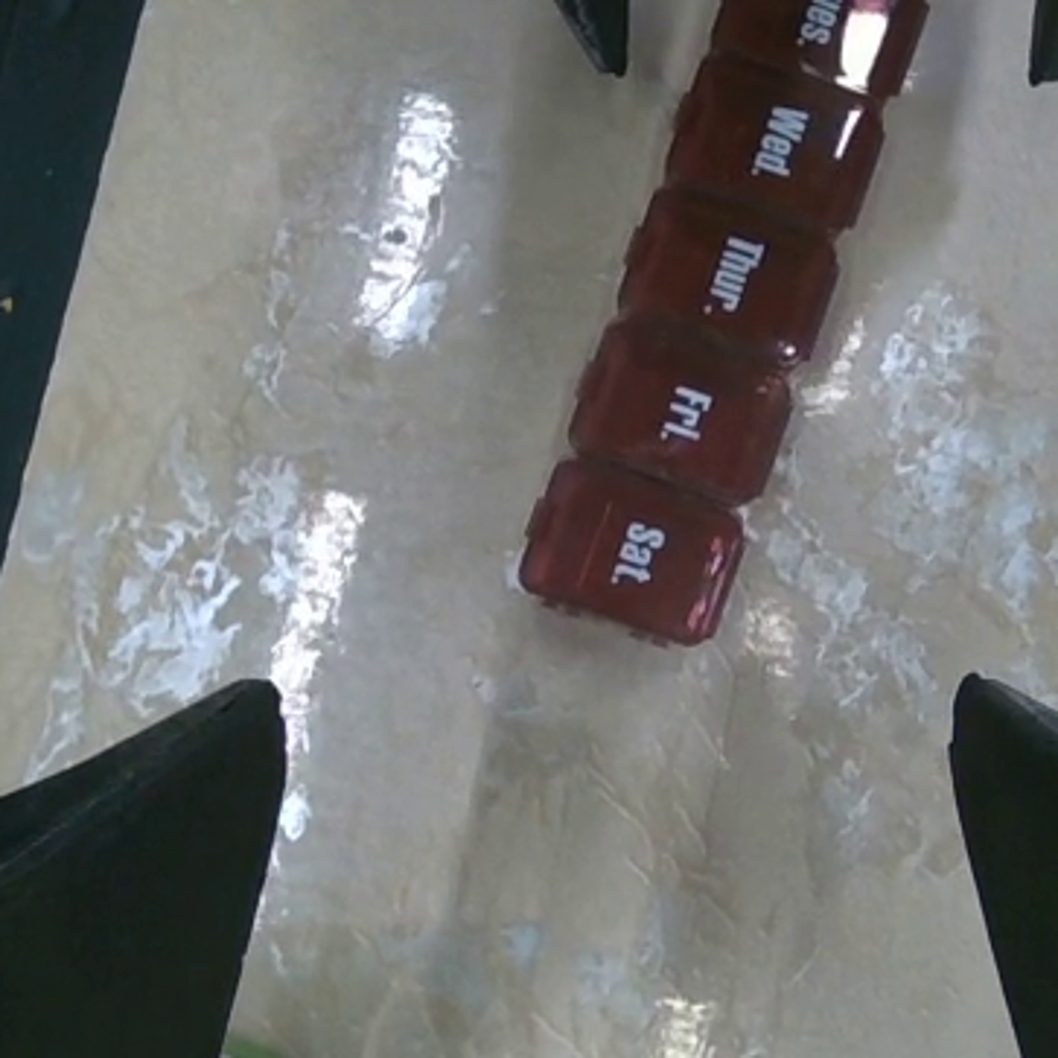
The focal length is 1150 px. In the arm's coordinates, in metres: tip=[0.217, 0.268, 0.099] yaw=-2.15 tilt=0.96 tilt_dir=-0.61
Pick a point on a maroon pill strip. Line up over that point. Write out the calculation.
Maroon pill strip: pixel (730, 272)
Going straight down, the gripper lands at: (599, 690)
Gap right in the picture ≈ 0.025 m
Gap up in the picture ≈ 0.081 m
Picture right, in the arm's axes = (cos(yaw), sin(yaw)) = (cos(-2.15), sin(-2.15)) = (-0.547, -0.837)
Picture up, in the arm's axes = (-sin(yaw), cos(yaw)) = (0.837, -0.547)
Move = gap right × picture right + gap up × picture up = 0.025 × (-0.547, -0.837) + 0.081 × (0.837, -0.547) = (0.054, -0.065) m
Target = tip + move = (0.217, 0.268) + (0.054, -0.065) = (0.271, 0.203) m
Distance to move = √(0.054² + (-0.065)²) = 0.085 m
Lined up to begin with (within 0.02 m)? 0.085 ≥ 0.02, so no
